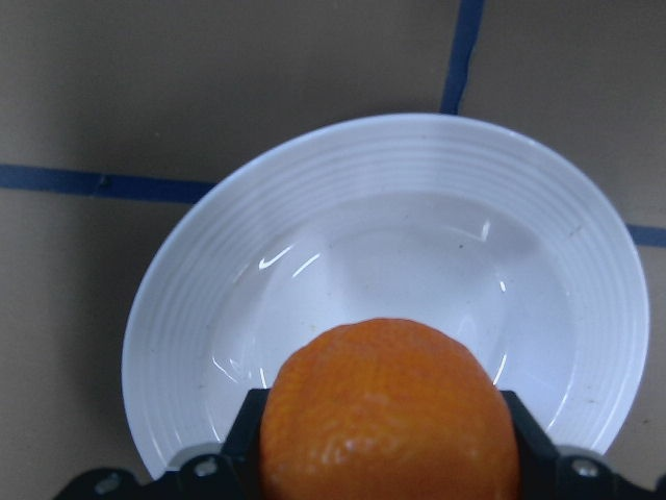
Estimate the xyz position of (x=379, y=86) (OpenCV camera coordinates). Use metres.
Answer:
(0.016, -0.061, 0.182)

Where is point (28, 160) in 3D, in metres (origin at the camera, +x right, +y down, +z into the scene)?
(-0.115, -0.033, 0.178)

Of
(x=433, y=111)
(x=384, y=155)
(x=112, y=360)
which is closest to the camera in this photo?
(x=384, y=155)

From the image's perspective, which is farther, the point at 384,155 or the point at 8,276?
the point at 8,276

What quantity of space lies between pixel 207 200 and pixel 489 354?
147 millimetres

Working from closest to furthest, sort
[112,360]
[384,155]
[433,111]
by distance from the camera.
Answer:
[384,155], [433,111], [112,360]

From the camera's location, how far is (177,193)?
0.617 feet

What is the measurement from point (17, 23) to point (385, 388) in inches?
6.69

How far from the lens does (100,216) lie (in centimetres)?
18.8

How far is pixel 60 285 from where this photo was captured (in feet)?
0.642

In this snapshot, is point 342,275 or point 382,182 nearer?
point 382,182

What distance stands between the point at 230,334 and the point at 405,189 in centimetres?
9.3

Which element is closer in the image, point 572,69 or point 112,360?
point 572,69

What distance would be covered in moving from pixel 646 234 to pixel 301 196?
0.162 metres

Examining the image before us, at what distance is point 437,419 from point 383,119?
0.306 feet

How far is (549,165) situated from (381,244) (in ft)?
0.228

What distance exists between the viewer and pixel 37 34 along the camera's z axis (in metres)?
0.164

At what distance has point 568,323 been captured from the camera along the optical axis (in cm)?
21.0

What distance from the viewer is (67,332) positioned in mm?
203

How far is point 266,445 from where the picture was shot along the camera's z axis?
125mm

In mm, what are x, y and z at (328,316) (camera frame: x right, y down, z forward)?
(-4, 29, 209)

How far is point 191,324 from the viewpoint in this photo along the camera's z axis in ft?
0.620

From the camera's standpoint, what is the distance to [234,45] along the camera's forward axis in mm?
172
